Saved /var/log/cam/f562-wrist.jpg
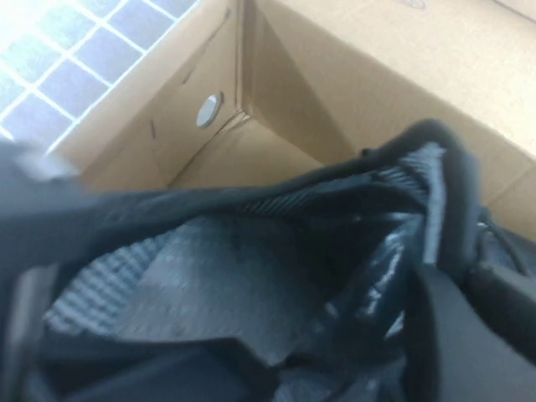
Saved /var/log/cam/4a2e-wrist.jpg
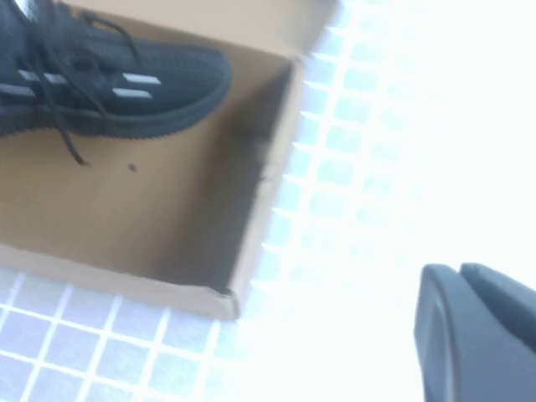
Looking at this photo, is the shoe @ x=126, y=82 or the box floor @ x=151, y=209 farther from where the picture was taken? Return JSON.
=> {"estimate": "box floor"}
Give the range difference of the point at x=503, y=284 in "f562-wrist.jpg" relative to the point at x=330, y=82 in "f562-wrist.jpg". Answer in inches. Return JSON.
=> {"estimate_in": -7.6}
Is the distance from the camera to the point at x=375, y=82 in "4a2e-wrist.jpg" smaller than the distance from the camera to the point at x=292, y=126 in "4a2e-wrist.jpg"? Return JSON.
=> {"estimate": false}
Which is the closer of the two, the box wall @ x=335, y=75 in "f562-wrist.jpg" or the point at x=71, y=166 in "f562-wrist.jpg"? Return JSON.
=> {"estimate": "point at x=71, y=166 in \"f562-wrist.jpg\""}
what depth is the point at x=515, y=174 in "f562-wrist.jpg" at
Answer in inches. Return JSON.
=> {"estimate_in": 10.3}
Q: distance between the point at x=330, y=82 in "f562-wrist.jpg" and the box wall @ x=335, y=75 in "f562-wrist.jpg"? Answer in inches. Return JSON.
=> {"estimate_in": 0.3}
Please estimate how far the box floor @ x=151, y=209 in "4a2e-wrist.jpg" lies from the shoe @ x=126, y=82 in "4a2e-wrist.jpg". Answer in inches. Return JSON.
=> {"estimate_in": 6.2}
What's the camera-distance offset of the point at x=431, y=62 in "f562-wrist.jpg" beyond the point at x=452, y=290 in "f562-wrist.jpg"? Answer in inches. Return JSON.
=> {"estimate_in": 6.8}
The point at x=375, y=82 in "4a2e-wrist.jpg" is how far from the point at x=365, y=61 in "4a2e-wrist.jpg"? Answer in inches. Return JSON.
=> {"estimate_in": 1.2}
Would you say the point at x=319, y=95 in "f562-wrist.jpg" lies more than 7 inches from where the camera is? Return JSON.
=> {"estimate": true}
